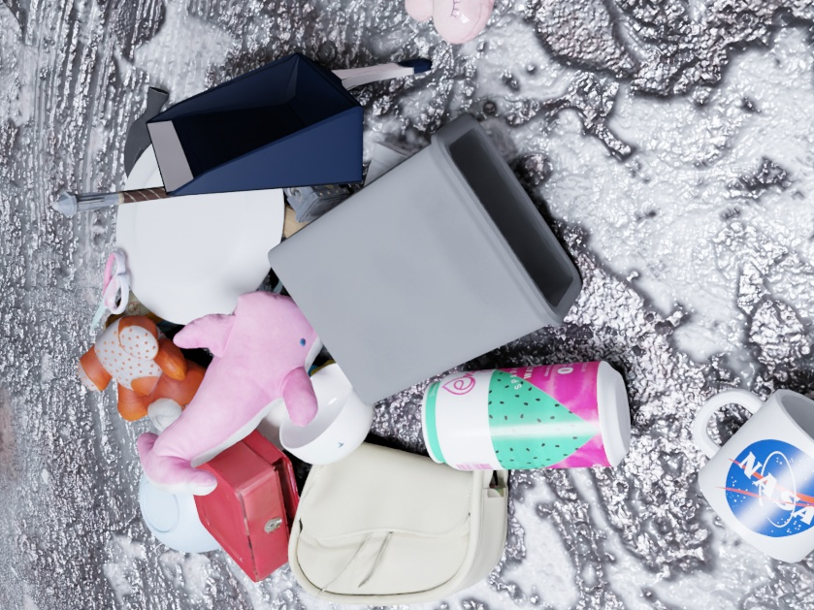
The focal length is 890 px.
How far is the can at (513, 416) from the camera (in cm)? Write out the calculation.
Opposite edges: (422, 422), (629, 412)
Actual span across the view ≈ 18.2 cm
Span in the image = √((629 - 422)² + (422 - 412)²) = 207 px
Depth = focal length × actual span / span in the image = 890 × 18.2 / 207 = 78.3 cm
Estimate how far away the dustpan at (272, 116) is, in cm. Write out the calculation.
Opposite edges: (163, 187), (431, 62)
Actual span across the view ≈ 28.5 cm
Span in the image = √((431 - 163)² + (187 - 62)²) = 296 px
Depth = focal length × actual span / span in the image = 890 × 28.5 / 296 = 85.7 cm
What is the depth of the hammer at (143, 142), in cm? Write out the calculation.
Opposite edges: (147, 93), (296, 232)
Actual span across the view ≈ 24.1 cm
Span in the image = √((296 - 147)² + (232 - 93)²) = 204 px
Depth = focal length × actual span / span in the image = 890 × 24.1 / 204 = 105.1 cm
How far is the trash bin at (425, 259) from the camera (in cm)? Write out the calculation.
Opposite edges: (325, 347), (534, 204)
Actual span across the view ≈ 23.4 cm
Span in the image = √((534 - 325)² + (347 - 204)²) = 253 px
Depth = focal length × actual span / span in the image = 890 × 23.4 / 253 = 82.3 cm
